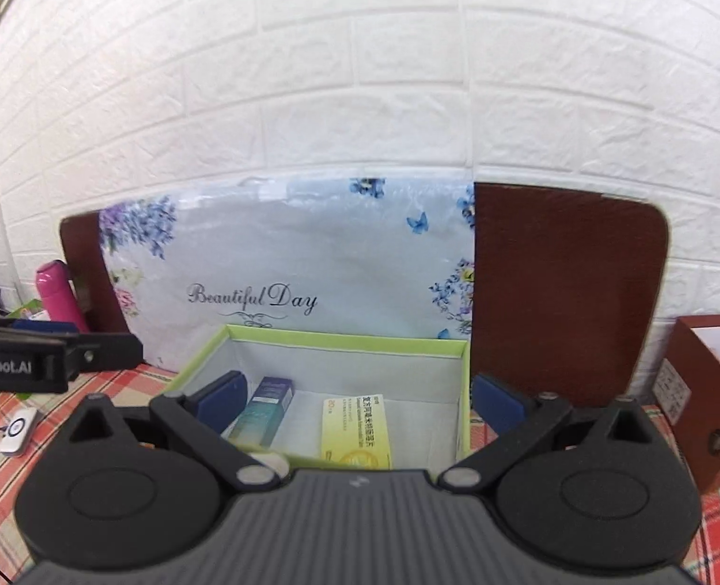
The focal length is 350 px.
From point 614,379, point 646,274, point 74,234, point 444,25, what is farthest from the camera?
point 74,234

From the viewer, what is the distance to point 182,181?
0.362m

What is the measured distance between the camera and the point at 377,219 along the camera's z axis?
1.013ft

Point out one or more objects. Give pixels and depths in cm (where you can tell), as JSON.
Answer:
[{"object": "pink bottle", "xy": [61, 290], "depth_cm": 42.0}, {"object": "purple-and-teal carton", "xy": [267, 410], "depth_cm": 36.0}, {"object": "lime-green open box", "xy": [348, 343], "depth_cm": 36.2}, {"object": "red-brown box", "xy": [703, 394]}, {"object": "brown board", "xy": [566, 290], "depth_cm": 29.3}, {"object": "yellow medicine carton", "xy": [357, 429], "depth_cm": 33.0}]

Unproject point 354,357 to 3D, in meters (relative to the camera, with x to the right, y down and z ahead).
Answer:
(-0.006, 0.068, 0.367)

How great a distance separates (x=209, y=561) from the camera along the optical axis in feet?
0.112

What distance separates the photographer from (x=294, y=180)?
322 millimetres

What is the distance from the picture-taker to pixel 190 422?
7.3 centimetres

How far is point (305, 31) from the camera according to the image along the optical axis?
264 millimetres

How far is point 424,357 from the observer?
0.347 meters

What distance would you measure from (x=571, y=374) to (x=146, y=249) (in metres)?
0.524

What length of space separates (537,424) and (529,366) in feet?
0.983

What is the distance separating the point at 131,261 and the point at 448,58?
17.37 inches

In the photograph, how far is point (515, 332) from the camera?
32.4 centimetres

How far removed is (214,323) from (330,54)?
33.2cm

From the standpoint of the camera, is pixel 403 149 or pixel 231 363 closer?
pixel 403 149

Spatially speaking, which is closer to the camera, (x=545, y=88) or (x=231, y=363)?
(x=545, y=88)

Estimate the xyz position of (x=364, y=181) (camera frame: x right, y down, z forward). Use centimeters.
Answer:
(0.5, -9.8, 30.3)
